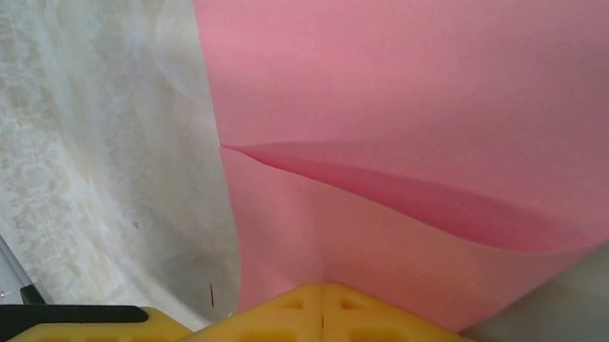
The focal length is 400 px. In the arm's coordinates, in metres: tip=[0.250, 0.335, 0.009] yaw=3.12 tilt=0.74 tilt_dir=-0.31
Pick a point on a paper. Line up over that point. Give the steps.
Paper: at (438, 64)
Spot straight below the gripper: (326, 303)
Offset right in the picture ≈ 0.025 m
Offset up in the picture ≈ 0.056 m
Picture right, in the arm's axes = (cos(yaw), sin(yaw)) = (cos(3.12), sin(3.12)) = (-1.000, 0.022)
Picture up, in the arm's axes = (-sin(yaw), cos(yaw)) = (-0.022, -1.000)
Move = offset right × picture right + offset up × picture up = 0.025 × (-1.000, 0.022) + 0.056 × (-0.022, -1.000) = (-0.026, -0.055) m
Goal = tip + move = (0.250, 0.335) + (-0.026, -0.055) = (0.224, 0.280) m
Length of the move = √((-0.026)² + (-0.055)²) = 0.061 m
Lined up to begin with (within 0.02 m)? 0.061 ≥ 0.02, so no
